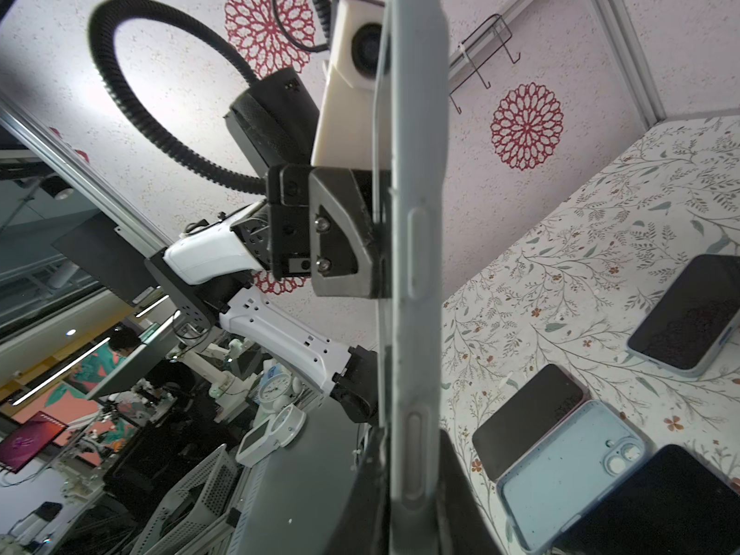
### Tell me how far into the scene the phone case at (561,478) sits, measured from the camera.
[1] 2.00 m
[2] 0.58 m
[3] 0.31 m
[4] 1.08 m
3

